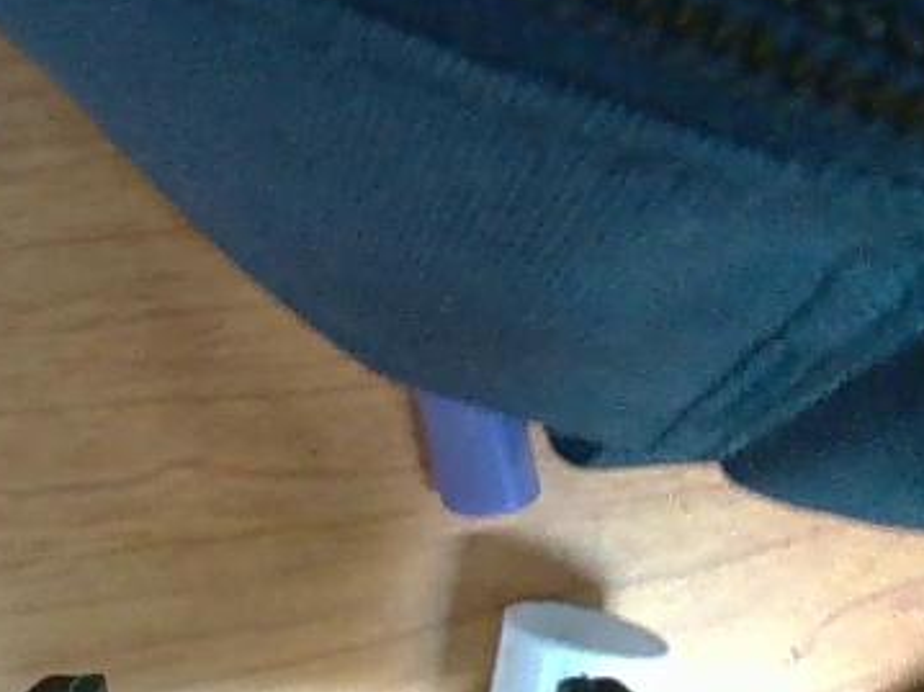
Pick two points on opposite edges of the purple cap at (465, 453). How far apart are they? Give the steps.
True size ≈ 1.3 cm
Opposite edges: (422, 461), (531, 441)
Size in the image = √((531 - 422)² + (461 - 441)²) = 111 px
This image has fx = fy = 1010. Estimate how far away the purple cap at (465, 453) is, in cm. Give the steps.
Depth = focal length · true size / size in the image = 1010 · 1.3 / 111 = 11.8 cm
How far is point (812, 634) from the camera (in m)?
0.132
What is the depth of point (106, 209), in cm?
12.0
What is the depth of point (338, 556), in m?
0.126
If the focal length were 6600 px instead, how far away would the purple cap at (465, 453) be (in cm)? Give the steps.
Depth = focal length · true size / size in the image = 6600 · 1.3 / 111 = 77.3 cm
